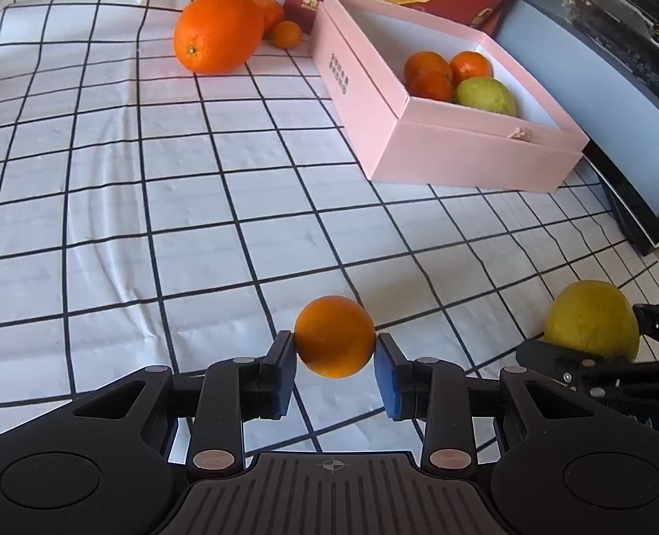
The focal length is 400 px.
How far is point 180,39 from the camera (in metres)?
0.246

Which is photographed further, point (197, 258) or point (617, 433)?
point (197, 258)

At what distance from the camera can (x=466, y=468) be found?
0.060 m

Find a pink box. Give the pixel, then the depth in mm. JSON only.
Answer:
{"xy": [438, 145], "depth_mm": 247}

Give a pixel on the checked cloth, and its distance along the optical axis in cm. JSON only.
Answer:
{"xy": [89, 188], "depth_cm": 19.6}

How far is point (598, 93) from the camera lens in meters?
0.332

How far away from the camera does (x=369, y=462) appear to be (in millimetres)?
61

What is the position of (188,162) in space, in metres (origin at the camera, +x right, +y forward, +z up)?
(-0.086, 0.228, 0.063)

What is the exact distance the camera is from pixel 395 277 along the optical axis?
0.726 feet

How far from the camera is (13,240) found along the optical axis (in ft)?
0.534

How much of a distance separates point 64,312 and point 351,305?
130 millimetres

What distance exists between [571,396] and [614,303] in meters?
0.148

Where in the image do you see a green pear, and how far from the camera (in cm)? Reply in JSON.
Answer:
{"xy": [486, 95], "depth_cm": 29.6}

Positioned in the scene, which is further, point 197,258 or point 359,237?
point 359,237

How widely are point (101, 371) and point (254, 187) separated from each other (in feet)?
0.443

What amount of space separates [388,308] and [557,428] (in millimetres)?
144

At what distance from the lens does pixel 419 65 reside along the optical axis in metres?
0.339

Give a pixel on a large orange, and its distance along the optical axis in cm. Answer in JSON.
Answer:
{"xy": [218, 32], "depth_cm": 24.2}

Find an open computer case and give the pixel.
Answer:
(653, 27)

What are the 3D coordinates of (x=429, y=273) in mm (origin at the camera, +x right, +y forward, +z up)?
(59, 230, -4)

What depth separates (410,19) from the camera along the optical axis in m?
0.349

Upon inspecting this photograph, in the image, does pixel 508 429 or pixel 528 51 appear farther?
pixel 528 51
